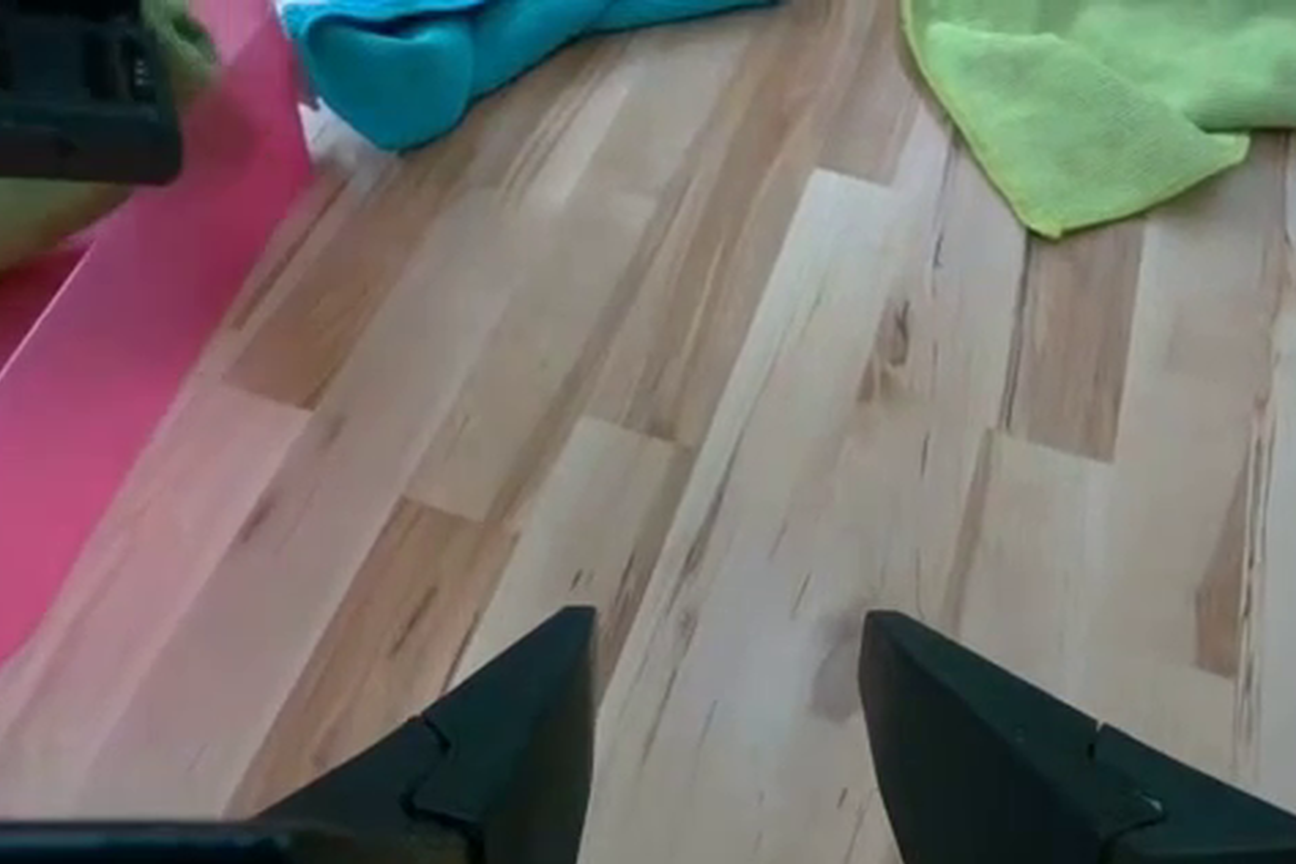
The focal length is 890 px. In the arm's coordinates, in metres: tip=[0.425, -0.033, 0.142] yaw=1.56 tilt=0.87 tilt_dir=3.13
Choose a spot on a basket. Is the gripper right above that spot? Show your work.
Basket: at (31, 411)
Going straight down, the gripper lands at: (707, 843)
Error right in the image ≈ -0.185 m
Error up in the image ≈ 0.104 m
Image right, in the arm's axes = (cos(yaw), sin(yaw)) = (cos(1.56), sin(1.56)) = (0.011, 1.000)
Image up, in the arm's axes = (-sin(yaw), cos(yaw)) = (-1.000, 0.011)
Move = error right * image right + error up * image up = -0.185 * (0.011, 1.000) + 0.104 * (-1.000, 0.011) = (-0.106, -0.184) m
Target = tip + move = (0.425, -0.033) + (-0.106, -0.184) = (0.319, -0.217) m
Length of the move = sqrt((-0.106)^2 + (-0.184)^2) = 0.212 m
Lined up (within 0.02 m)? 0.212 >= 0.02, so no
